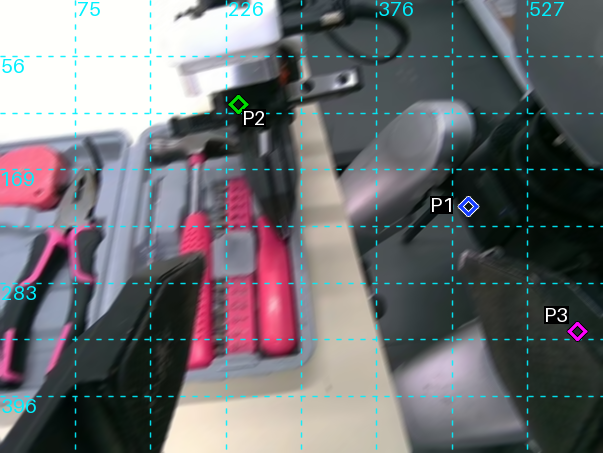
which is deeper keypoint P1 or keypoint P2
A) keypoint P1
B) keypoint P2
A)
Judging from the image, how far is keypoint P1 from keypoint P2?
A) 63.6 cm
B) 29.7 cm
B)
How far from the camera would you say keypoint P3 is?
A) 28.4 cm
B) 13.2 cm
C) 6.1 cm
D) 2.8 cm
C)
